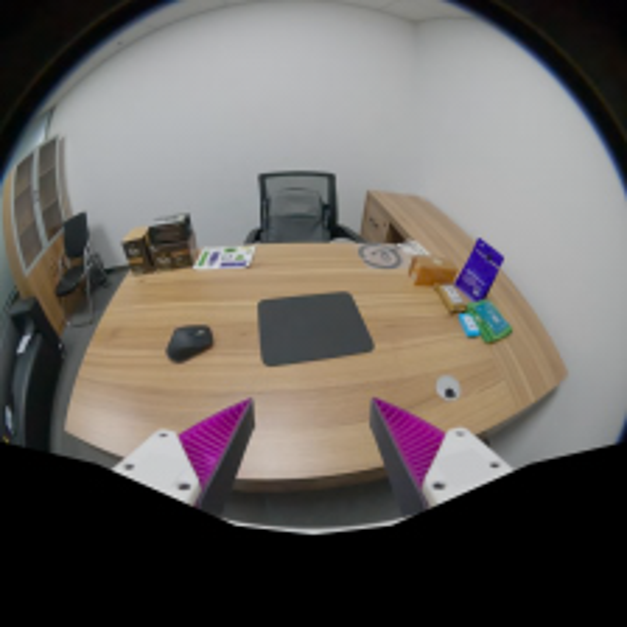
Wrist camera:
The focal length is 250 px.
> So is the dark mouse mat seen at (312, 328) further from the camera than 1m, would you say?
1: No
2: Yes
1: No
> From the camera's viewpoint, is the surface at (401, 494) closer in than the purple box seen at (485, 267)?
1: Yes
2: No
1: Yes
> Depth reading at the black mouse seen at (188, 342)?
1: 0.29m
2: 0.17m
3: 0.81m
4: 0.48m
4: 0.48m
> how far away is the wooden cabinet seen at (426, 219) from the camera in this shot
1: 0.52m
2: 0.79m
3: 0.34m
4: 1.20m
4: 1.20m
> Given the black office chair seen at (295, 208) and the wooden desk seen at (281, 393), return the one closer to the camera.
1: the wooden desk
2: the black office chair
1: the wooden desk
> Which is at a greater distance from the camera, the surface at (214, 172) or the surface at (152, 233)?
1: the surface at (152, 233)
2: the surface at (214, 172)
2: the surface at (214, 172)
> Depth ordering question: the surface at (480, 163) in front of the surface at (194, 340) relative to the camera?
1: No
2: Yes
1: No
